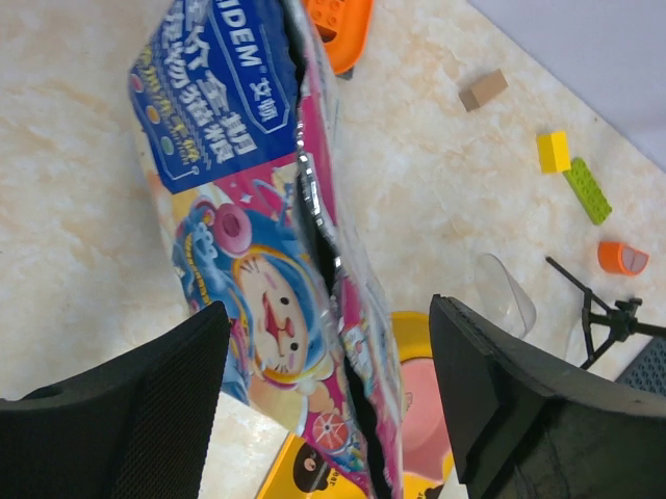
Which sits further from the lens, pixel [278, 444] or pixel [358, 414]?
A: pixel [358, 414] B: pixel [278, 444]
B
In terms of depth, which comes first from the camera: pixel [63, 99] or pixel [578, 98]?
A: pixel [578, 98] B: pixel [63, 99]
B
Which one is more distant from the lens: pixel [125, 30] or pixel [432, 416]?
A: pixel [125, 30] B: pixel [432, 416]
B
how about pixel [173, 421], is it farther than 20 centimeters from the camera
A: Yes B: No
B
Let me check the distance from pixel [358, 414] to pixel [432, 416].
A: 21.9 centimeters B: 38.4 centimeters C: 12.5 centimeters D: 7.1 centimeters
B
